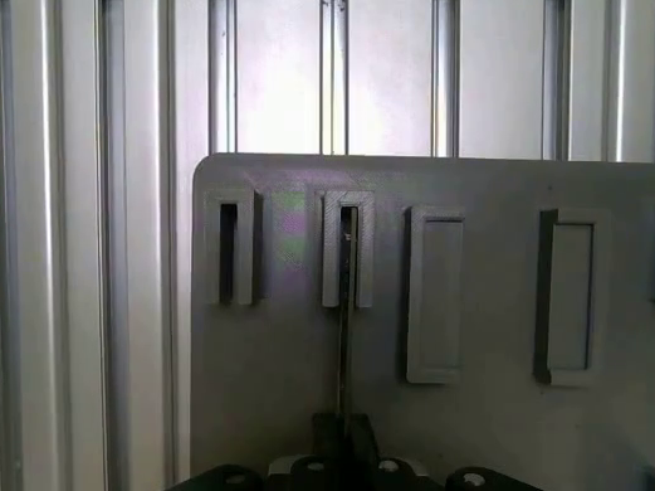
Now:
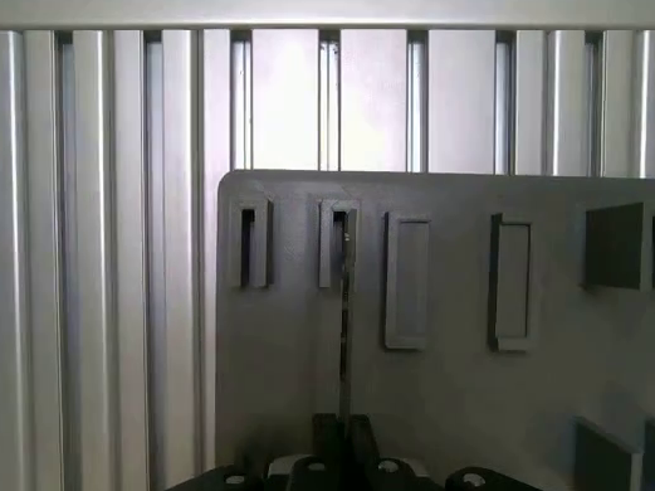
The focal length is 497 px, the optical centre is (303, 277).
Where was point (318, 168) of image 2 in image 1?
[320, 150]
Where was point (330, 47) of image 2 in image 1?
[334, 1]
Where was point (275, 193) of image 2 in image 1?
[266, 183]
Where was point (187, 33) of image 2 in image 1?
out of view
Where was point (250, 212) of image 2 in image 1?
[232, 207]
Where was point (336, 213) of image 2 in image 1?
[344, 209]
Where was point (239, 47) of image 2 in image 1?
[221, 1]
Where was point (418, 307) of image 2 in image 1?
[448, 330]
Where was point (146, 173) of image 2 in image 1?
[103, 158]
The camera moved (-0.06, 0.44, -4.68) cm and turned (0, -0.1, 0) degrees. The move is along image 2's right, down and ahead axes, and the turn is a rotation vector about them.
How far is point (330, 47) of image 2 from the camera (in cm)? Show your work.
Same point in image 1: (334, 1)
Lens distortion: small
Corrected for the turn = (334, 1) rotated by (0, 0.1, 0) degrees = (335, 1)
Parallax in y = 1 - 47 = -46 px
Pixels from centre = 1 - 277 = -276 px
Depth = (focal length * move down - pixels from centre * move ahead) / parallax = (497 * 0.44 - (-276) * (-4.68)) / (-46) = (218.68 - 1291.68) / (-46) = -1073 / (-46) = 23.3 cm
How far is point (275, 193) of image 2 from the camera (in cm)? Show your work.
Same point in image 1: (266, 183)
Lens distortion: small
Corrected for the turn = (266, 183) rotated by (0, 0.1, 0) degrees = (267, 183)
Parallax in y = 183 - 193 = -10 px
Pixels from centre = 183 - 277 = -94 px
Depth = (focal length * move down - pixels from centre * move ahead) / parallax = (497 * 0.44 - (-94) * (-4.68)) / (-10) = (218.68 - 439.92) / (-10) = -221.24 / (-10) = 22.1 cm
